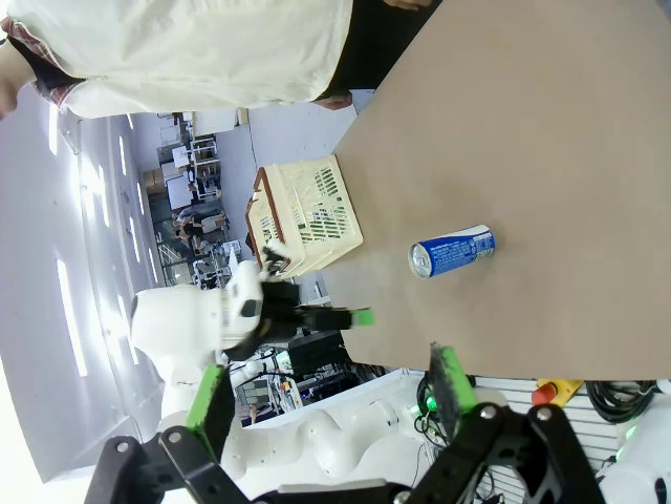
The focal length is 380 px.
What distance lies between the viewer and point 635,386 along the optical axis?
44.4 cm

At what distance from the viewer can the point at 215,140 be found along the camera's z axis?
18.801 feet

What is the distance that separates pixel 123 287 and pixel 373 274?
4.764 m

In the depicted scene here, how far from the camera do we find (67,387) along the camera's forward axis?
240.1 centimetres

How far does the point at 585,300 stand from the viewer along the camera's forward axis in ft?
1.384

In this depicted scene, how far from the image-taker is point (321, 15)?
57.8 cm

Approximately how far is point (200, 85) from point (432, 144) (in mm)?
447

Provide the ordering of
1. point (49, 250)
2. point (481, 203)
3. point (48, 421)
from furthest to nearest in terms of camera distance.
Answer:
point (49, 250) > point (48, 421) > point (481, 203)

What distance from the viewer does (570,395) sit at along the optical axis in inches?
21.36

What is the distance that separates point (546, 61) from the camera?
1.229ft

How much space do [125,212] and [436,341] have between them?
17.449 ft

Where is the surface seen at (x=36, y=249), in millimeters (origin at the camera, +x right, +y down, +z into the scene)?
(-2456, -81, 2426)

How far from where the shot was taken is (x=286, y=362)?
306.4cm

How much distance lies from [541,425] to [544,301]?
1.538ft

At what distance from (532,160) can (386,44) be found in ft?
1.423

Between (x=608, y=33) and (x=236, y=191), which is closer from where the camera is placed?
(x=608, y=33)

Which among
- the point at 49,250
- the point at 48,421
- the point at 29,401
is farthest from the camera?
the point at 49,250

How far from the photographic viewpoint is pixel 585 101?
1.141ft

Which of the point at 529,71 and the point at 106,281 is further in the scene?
the point at 106,281

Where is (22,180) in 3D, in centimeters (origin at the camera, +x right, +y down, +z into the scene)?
(-256.8, -64.7, 230.4)

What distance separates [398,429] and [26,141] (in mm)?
3521

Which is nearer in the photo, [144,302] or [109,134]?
[144,302]

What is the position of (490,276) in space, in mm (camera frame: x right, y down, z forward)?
(250, 28, 585)
